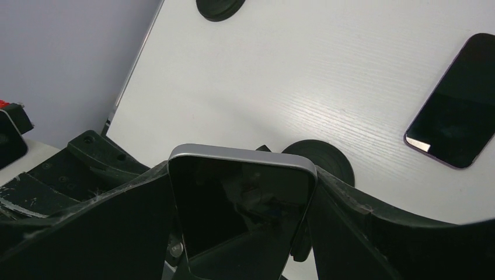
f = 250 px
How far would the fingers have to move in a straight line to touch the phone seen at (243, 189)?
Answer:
Around 32 millimeters, I'd say.
